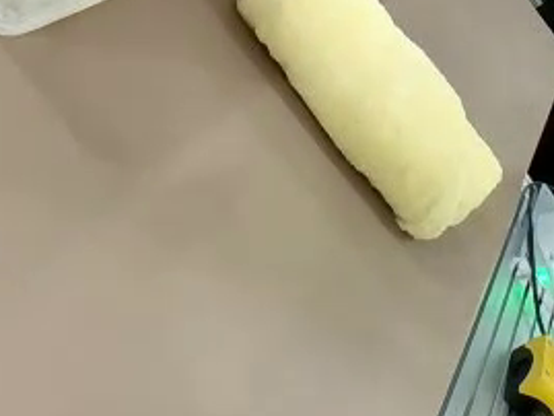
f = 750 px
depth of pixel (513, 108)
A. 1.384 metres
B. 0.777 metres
B
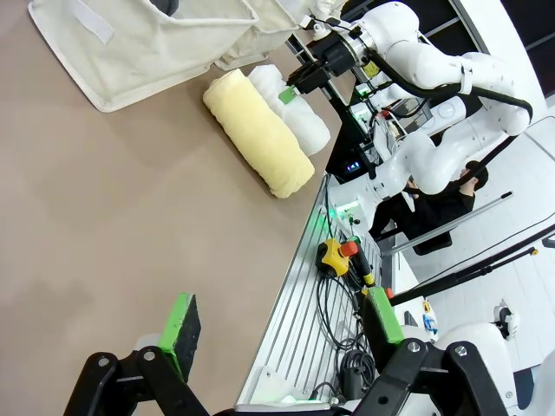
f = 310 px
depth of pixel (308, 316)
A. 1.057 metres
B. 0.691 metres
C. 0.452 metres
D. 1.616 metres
B
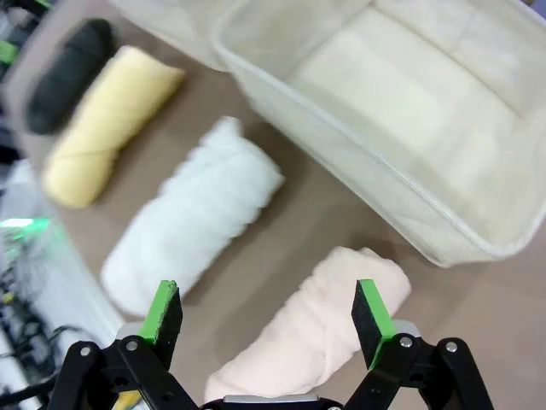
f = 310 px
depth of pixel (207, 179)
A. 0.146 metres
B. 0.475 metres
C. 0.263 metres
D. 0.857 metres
C
